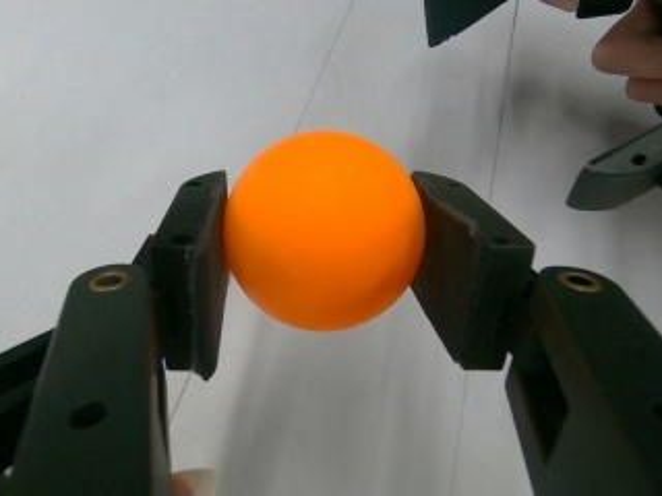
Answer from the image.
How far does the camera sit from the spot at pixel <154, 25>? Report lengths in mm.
218 mm
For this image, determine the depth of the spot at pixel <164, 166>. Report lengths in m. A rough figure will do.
0.18 m
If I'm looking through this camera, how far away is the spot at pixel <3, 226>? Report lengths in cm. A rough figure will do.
15 cm
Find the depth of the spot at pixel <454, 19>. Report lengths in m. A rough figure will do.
0.17 m
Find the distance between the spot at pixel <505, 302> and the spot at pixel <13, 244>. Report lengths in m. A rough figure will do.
0.16 m
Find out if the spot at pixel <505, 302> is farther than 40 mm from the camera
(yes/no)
Yes
